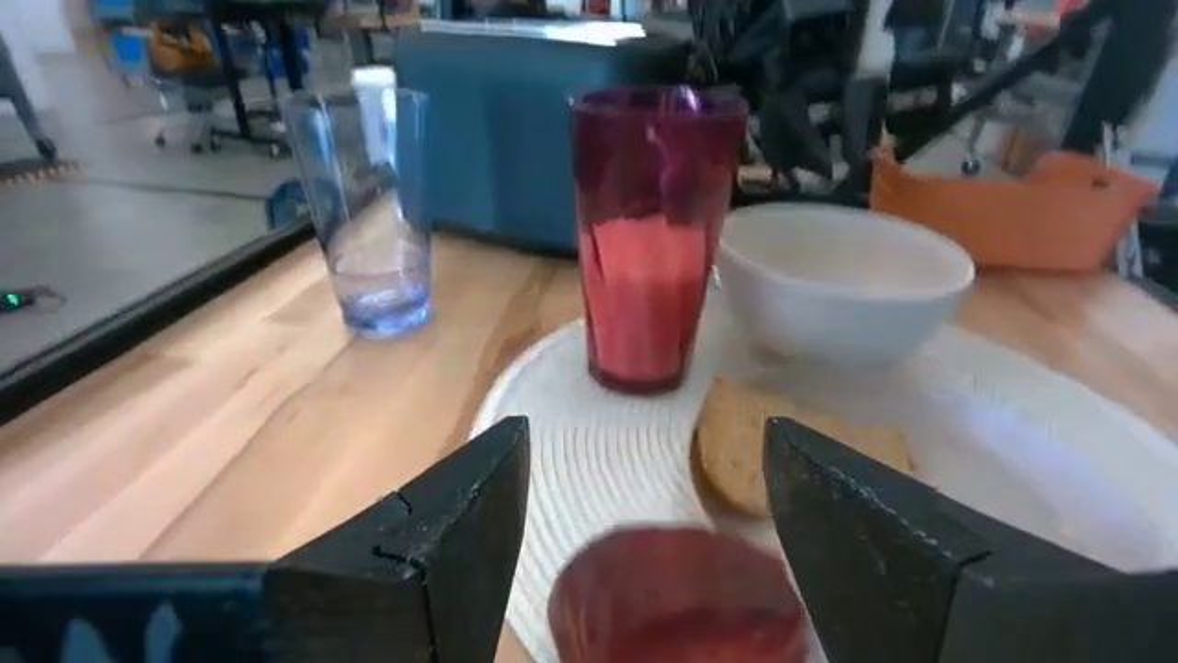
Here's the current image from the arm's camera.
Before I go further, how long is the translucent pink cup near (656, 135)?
6.7 in
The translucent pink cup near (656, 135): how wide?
2.8 in
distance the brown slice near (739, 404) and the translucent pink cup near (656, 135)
5.4 in
